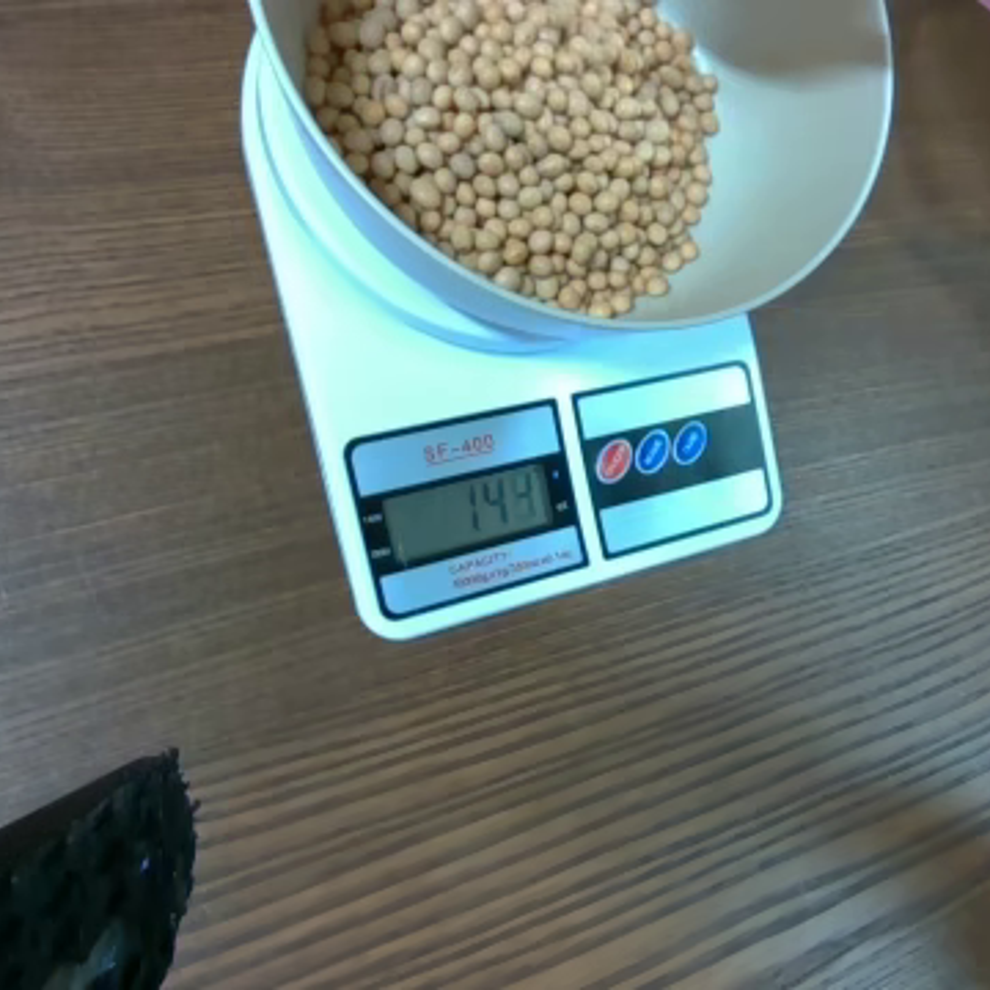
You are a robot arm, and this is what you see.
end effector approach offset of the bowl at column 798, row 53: 23.1 centimetres
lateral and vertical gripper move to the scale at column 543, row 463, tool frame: Left 2.7 centimetres; down 4.4 centimetres
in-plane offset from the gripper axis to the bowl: Right 5.2 centimetres; up 7.4 centimetres
